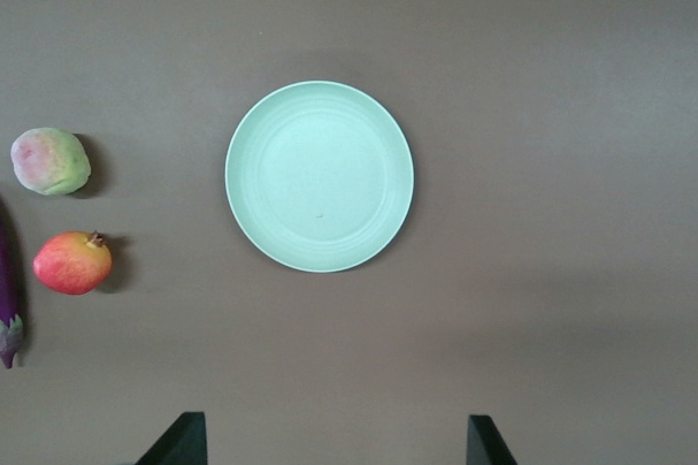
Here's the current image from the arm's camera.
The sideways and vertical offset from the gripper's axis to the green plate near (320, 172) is 4.8cm left and 12.6cm up.
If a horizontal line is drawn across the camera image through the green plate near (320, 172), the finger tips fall below it.
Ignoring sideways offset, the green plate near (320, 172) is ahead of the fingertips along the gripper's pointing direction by 40.6cm.
